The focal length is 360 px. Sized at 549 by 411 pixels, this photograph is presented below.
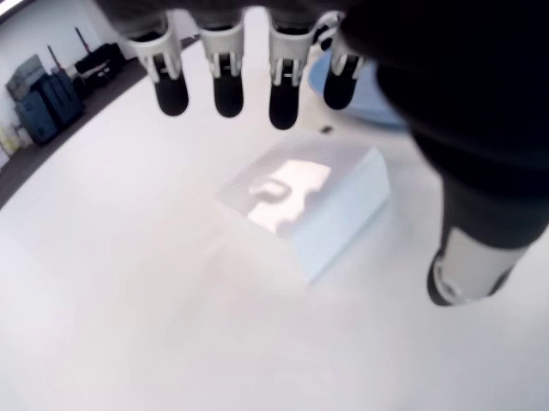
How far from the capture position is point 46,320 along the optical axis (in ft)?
0.626

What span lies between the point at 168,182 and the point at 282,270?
0.138m

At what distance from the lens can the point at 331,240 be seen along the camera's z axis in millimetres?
154

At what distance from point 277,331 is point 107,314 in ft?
0.340

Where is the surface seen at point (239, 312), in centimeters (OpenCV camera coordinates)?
(-1.5, 4.7, 15.2)

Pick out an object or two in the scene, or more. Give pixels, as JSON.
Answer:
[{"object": "charger", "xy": [309, 204]}]

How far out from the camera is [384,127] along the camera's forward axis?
21.9cm

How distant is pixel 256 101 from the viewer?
0.317m

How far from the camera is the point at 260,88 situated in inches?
13.30

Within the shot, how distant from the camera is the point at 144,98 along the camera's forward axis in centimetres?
48.5

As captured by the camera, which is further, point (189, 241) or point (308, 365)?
point (189, 241)

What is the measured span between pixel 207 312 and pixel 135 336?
42 millimetres

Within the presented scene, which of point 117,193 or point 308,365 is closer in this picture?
point 308,365

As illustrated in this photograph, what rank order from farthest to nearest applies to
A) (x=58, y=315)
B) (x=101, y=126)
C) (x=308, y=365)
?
(x=101, y=126) → (x=58, y=315) → (x=308, y=365)

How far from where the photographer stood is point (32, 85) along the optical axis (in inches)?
126.09

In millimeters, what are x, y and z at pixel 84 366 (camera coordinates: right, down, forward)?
(-101, 86, 153)

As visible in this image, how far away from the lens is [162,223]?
22.5 centimetres

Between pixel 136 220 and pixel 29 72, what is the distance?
4371 mm
